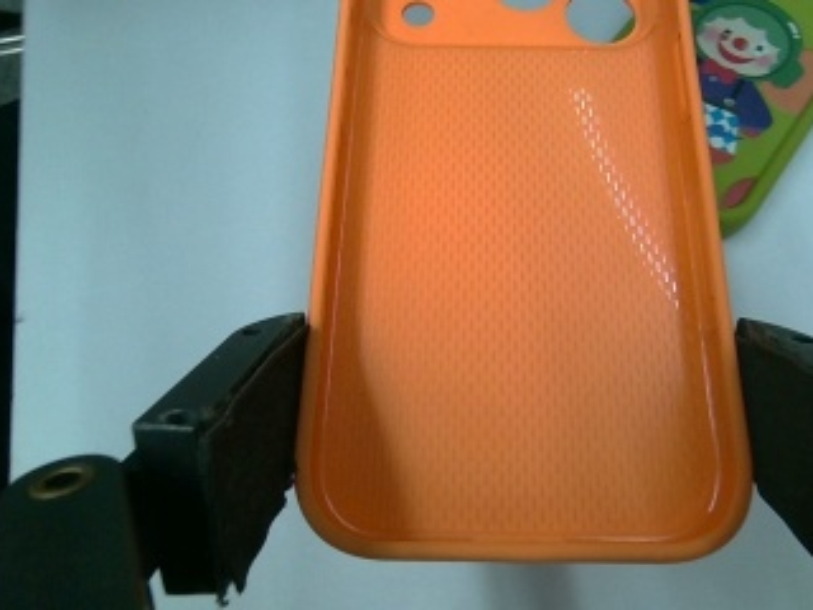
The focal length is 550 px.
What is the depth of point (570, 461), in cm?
8.5
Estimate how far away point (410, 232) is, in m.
0.10
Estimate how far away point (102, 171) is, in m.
0.20
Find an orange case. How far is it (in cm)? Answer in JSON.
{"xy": [524, 433], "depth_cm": 8.6}
